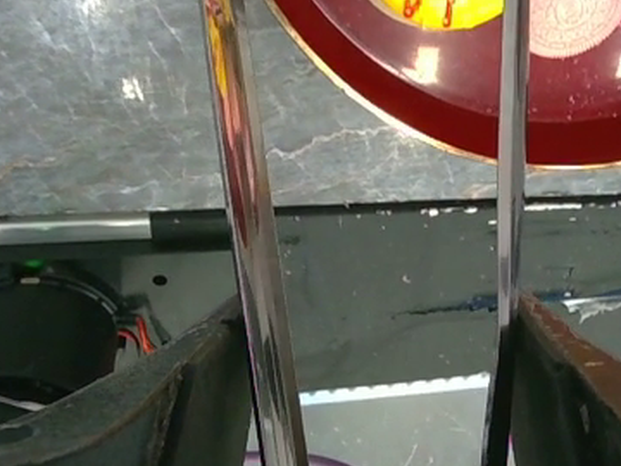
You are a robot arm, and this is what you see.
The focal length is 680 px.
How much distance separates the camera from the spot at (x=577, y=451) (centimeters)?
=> Approx. 8.7 cm
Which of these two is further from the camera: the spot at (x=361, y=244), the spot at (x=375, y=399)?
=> The spot at (x=375, y=399)
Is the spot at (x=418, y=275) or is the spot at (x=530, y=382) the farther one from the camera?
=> The spot at (x=418, y=275)
